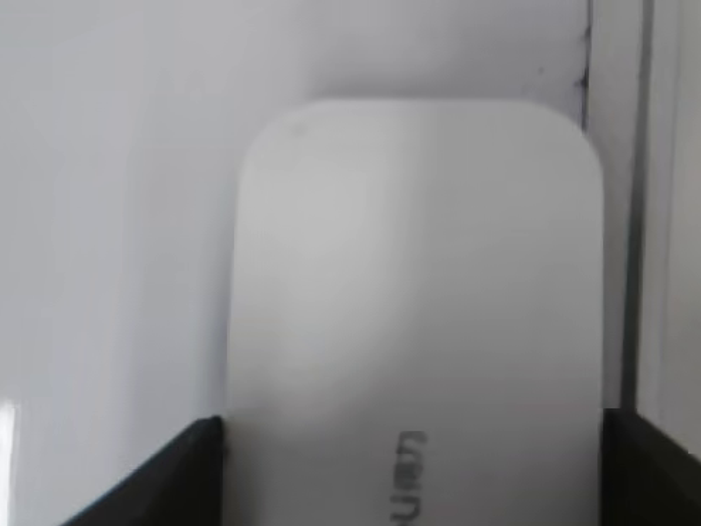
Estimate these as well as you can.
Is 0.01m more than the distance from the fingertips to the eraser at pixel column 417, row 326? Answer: Nope
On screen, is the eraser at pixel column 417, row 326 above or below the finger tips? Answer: Above
